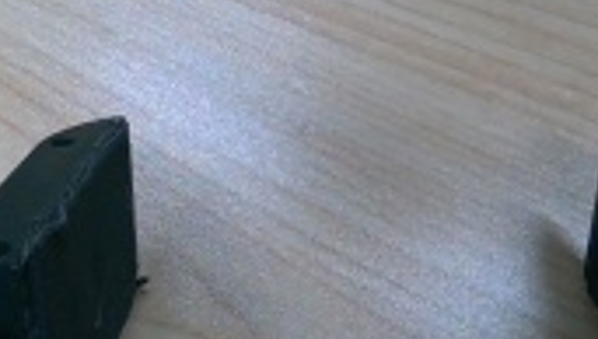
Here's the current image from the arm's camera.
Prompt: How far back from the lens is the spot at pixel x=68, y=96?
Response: 120 mm

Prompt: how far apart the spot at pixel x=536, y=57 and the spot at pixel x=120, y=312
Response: 76 mm

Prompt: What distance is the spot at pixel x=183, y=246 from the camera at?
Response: 109 mm

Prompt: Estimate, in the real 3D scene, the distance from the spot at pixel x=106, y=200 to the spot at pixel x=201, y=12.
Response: 53 mm

